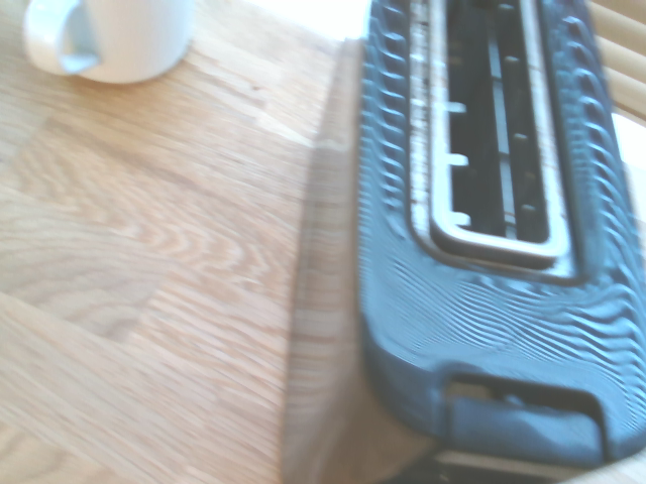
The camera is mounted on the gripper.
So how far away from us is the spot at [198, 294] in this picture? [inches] Around 11.3 in.
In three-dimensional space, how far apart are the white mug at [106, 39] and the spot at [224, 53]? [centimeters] ~7.3 cm
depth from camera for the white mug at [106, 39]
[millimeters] It's roughly 302 mm from the lens.
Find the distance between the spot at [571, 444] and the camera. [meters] The camera is 0.131 m from the spot at [571, 444].
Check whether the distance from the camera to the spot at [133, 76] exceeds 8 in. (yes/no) Yes.
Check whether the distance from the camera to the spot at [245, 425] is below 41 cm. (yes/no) Yes.
